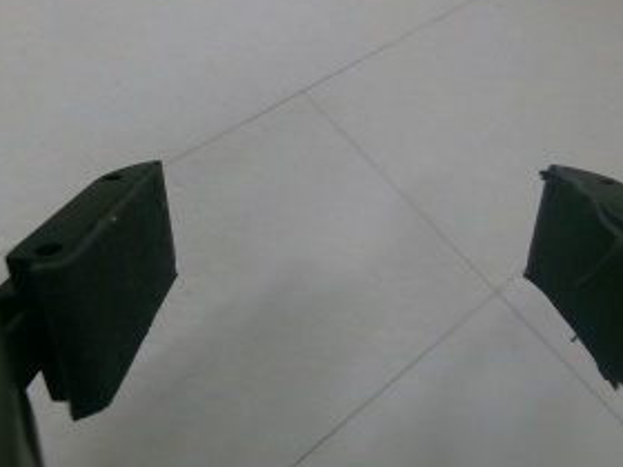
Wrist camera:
(1) what is distance of the spot at pixel [388, 370] to the camera
(Unit: inches) Leave out the unit.
Solution: 5.0
(2) camera to the spot at pixel [119, 252] distance pls
(Unit: inches) Leave out the unit.
Solution: 3.3
(3) Tell me the distance between the camera and the spot at pixel [188, 350]. (Unit: inches) Leave out the unit.
Solution: 5.0
(4) Need depth of the spot at pixel [572, 463] from the camera. (Unit: inches) Leave out the unit.
Solution: 4.7
(5) The spot at pixel [339, 76] vs the spot at pixel [43, 332]: is the first one nearer the camera? Write 1 for yes and 0 for no.
Solution: 0
(6) I need the actual distance from the spot at pixel [119, 252] to the spot at pixel [572, 463], not the on-screen one. (Unit: inches) Leave out the unit.
Solution: 4.7
